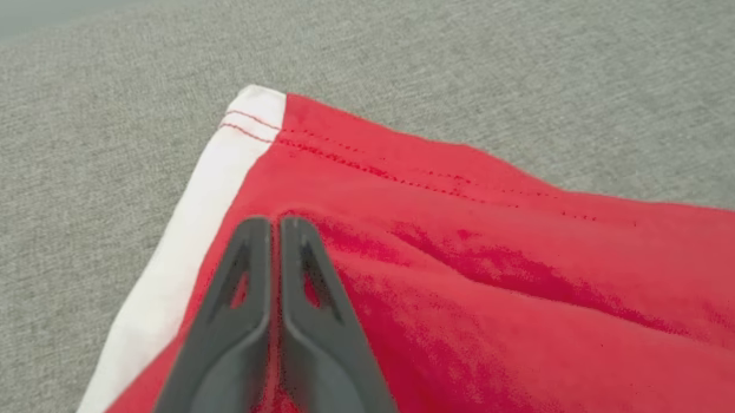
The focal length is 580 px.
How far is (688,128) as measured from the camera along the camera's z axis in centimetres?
18.6

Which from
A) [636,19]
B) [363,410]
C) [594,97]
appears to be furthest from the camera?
[636,19]

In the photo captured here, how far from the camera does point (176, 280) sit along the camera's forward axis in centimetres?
14.3

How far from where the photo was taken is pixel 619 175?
0.570 ft

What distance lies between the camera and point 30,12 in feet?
1.627

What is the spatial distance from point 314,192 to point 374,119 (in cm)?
4.1

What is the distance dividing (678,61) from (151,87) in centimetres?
17.8

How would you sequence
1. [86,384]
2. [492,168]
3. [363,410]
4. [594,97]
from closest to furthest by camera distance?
[363,410] → [86,384] → [492,168] → [594,97]

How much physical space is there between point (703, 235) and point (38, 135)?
20.0 centimetres

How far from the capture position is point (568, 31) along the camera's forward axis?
0.217 m

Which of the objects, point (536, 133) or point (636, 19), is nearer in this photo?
point (536, 133)

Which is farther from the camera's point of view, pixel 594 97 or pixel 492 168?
pixel 594 97

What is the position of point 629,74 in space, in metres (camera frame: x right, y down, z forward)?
(0.082, -0.042, 0.201)

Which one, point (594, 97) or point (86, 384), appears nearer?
point (86, 384)

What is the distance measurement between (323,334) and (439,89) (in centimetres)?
13.4

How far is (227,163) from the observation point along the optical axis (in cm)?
16.6

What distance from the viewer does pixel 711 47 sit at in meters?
0.210

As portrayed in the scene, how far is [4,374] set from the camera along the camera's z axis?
13.1cm

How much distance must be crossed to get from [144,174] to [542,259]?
0.116m

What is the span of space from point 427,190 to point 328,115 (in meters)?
0.040

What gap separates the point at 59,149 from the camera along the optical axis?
0.595ft

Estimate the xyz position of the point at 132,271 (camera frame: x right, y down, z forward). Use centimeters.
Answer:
(-6.5, 1.8, 15.1)

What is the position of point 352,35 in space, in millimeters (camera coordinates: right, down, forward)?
(-6, -64, 219)
